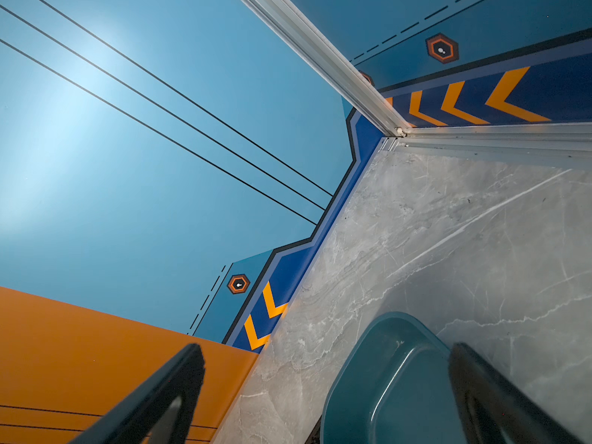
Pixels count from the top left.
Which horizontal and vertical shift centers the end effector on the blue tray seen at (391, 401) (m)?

right by 0.08 and down by 0.21

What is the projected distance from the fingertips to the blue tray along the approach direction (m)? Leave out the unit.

0.10

